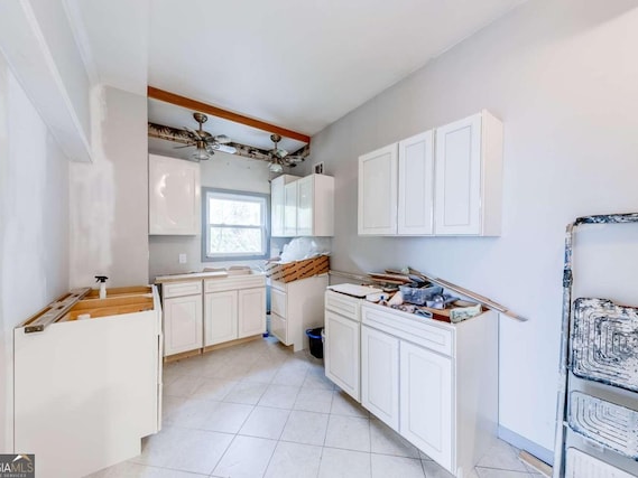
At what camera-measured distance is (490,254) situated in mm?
1744

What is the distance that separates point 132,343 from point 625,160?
2941 mm

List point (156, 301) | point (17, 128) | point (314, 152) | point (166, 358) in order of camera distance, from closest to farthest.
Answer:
point (17, 128) < point (156, 301) < point (166, 358) < point (314, 152)

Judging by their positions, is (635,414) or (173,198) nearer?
(635,414)

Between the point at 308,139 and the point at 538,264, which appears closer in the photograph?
the point at 538,264

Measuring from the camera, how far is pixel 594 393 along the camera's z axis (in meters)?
1.33

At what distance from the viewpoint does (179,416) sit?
1962 millimetres

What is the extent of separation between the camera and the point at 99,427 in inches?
58.5

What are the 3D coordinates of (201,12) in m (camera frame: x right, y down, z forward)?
(-0.79, -1.52, 1.68)

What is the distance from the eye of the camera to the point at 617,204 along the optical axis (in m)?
1.26

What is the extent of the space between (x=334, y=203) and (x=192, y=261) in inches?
82.6

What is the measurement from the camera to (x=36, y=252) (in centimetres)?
154

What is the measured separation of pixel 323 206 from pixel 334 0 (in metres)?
1.97

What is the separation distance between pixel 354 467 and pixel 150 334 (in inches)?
59.9

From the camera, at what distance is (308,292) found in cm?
322

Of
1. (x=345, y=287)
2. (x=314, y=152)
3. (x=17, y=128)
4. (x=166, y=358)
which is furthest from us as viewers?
(x=314, y=152)

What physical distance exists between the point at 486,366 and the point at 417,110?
82.9 inches

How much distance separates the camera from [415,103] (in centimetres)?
226

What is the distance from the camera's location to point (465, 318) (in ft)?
4.87

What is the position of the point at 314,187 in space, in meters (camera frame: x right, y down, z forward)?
(-0.05, -0.65, 3.13)

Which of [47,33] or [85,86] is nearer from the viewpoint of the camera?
[47,33]

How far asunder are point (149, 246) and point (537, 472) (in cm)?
403

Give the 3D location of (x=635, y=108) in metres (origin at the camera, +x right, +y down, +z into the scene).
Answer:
(1.58, -0.65, 1.22)
